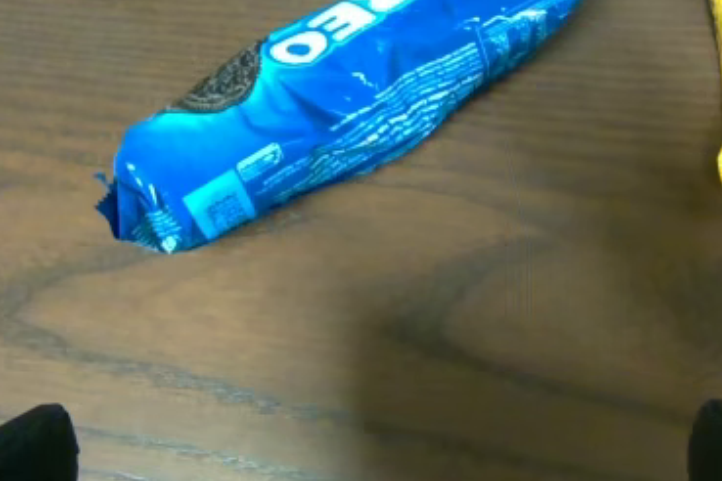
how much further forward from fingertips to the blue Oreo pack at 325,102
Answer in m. 0.118
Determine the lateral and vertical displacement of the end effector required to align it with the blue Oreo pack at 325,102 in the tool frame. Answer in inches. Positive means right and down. [-0.6, -0.9]
